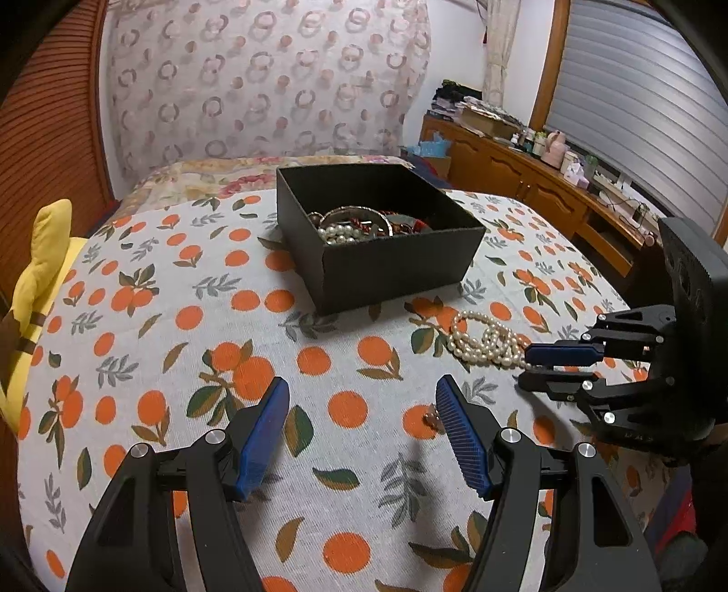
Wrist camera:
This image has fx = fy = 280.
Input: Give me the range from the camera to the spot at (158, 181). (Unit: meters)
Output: Roughly 0.841 meters.
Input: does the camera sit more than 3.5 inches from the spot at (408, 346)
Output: Yes.
